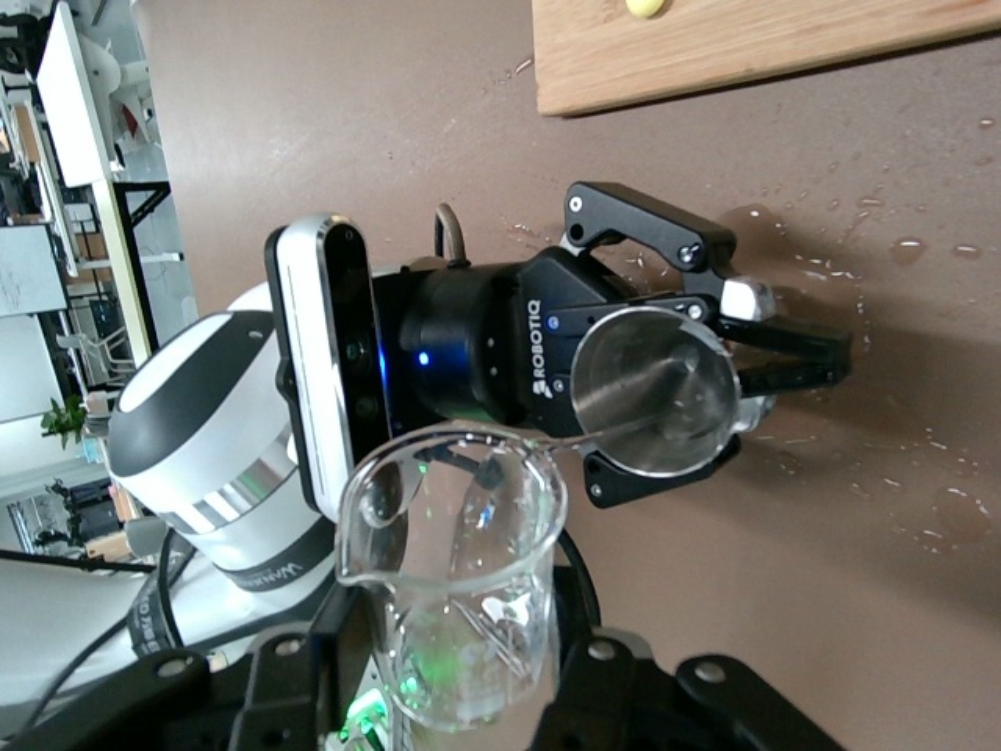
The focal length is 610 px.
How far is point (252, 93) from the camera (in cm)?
71.8
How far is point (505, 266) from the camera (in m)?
0.220
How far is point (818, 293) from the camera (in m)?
0.256
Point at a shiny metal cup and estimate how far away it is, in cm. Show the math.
Location: (651, 368)
Edges: (571, 391), (739, 391)
Size in pixels = 739 - 571 = 168 px
Physical size ~ 4.9 cm
Distance from the camera = focal length * physical size / size in pixels = 610 * 4.9 / 168 = 17.8 cm
